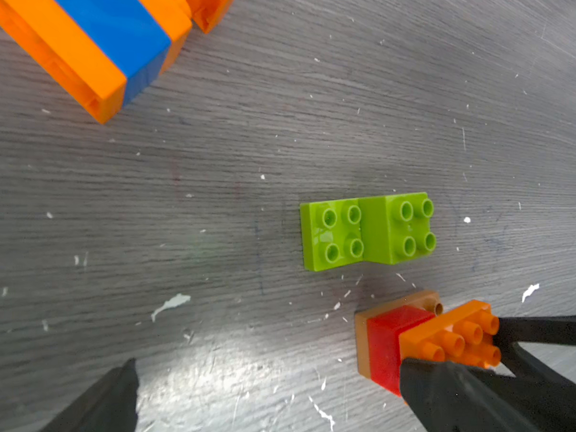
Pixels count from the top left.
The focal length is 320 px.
In terms of distance to the camera, between the blue block at (106, 13) and pixel (546, 293) the larger belongs to pixel (546, 293).
Between pixel (229, 2) and pixel (559, 300), the one closer to the camera is pixel (229, 2).
Ranking pixel (60, 90) and pixel (557, 296) by depth, the farther comes out as pixel (557, 296).
From where the picture was taken, pixel (184, 401) is about 13.3 cm away.
From where the picture was taken, pixel (257, 300) is about 15.1 cm away.
